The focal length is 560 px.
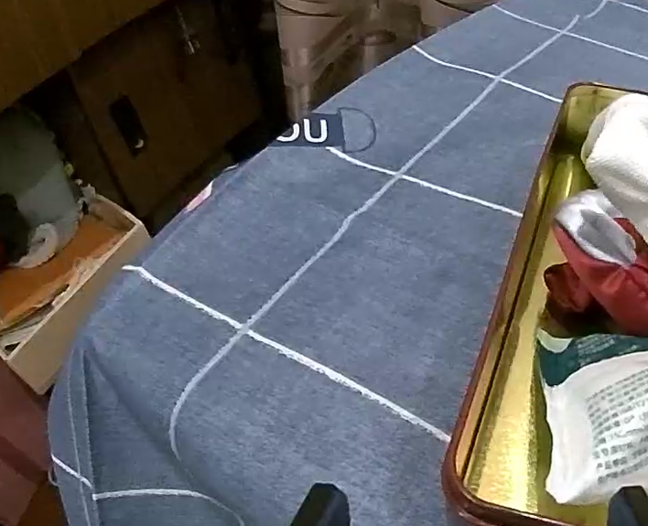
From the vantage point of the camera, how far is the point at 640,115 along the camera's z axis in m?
0.155

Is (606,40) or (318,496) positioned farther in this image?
(606,40)

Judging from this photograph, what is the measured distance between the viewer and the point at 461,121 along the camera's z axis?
0.334 metres

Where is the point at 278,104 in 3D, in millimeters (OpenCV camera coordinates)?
(-89, -277, 965)

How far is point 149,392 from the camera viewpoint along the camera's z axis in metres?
0.230

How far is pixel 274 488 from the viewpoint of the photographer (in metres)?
0.186

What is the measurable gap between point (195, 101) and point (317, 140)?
572mm

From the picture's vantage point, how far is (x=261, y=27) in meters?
0.862

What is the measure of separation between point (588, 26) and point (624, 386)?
1.375ft

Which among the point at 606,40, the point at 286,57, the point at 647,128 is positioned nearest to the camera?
the point at 647,128

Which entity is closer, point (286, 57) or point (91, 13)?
point (91, 13)

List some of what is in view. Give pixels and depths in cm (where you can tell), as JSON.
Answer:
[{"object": "gold tray", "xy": [501, 435], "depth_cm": 17.4}, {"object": "wooden cabinet", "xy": [29, 15]}]

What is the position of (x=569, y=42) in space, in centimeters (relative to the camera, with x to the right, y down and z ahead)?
(19.0, -19.0, 40.9)

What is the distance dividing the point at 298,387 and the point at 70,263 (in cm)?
70.3

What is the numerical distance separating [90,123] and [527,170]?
643mm

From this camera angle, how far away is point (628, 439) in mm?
120

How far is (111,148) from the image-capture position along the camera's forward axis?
0.771m

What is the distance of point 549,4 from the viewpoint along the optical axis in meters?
0.474
